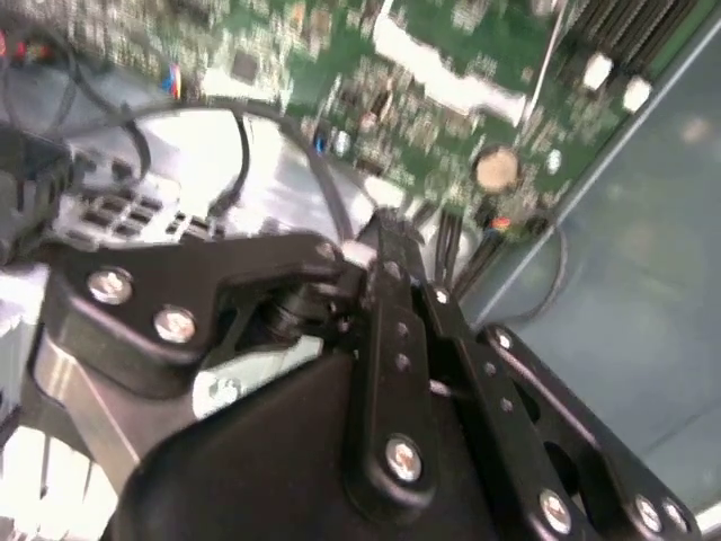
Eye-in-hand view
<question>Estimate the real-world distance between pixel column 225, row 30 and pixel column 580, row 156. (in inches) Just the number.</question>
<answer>6.6</answer>
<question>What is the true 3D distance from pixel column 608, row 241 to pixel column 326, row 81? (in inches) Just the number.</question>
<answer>6.3</answer>
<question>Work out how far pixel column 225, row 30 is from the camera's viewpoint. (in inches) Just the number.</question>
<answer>7.2</answer>
